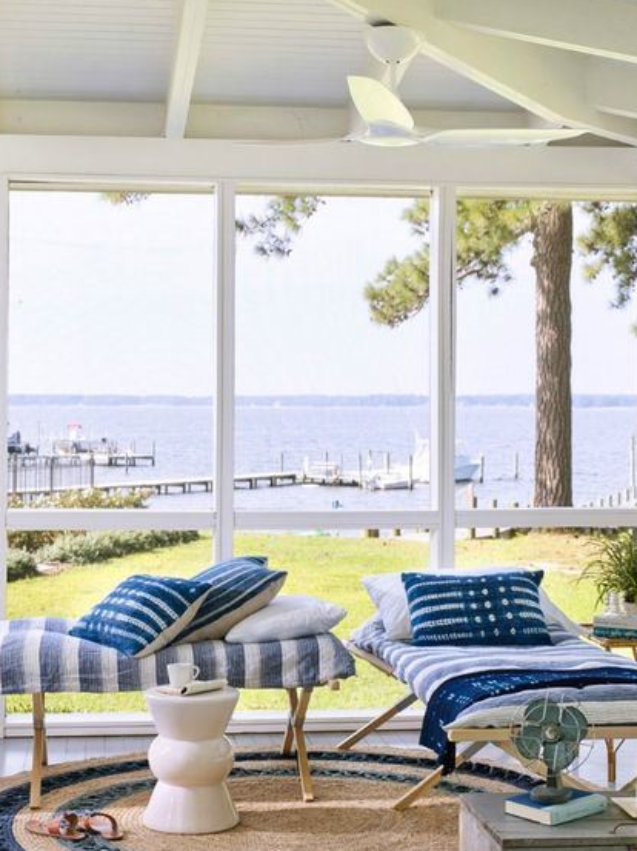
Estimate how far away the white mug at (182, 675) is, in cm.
509.8
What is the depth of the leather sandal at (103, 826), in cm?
496.1
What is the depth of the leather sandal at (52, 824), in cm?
492.6
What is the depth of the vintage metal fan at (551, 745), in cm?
391.4
